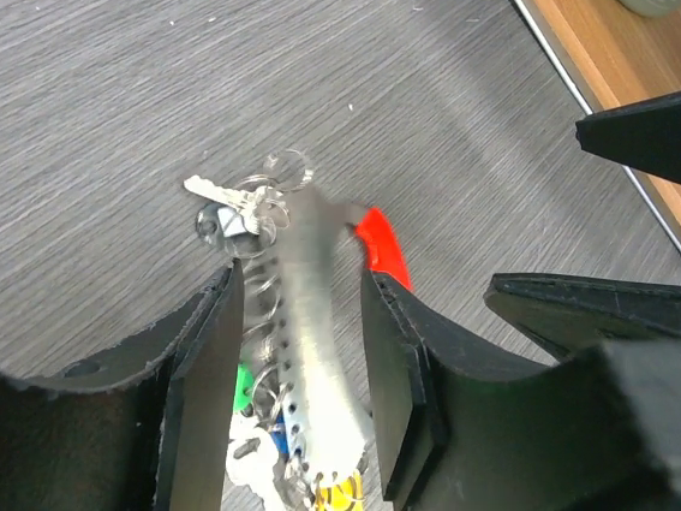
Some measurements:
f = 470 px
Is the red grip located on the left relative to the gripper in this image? no
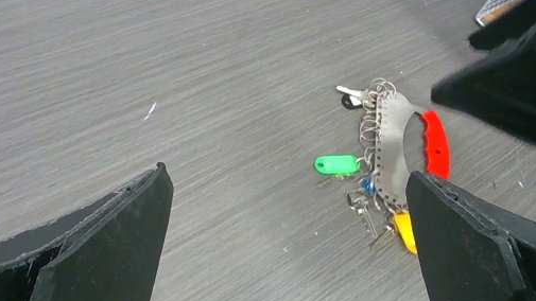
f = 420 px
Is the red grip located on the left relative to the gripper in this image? no
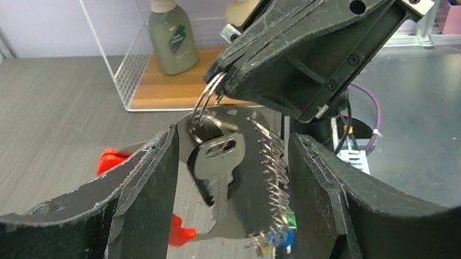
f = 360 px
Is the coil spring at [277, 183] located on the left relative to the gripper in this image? no
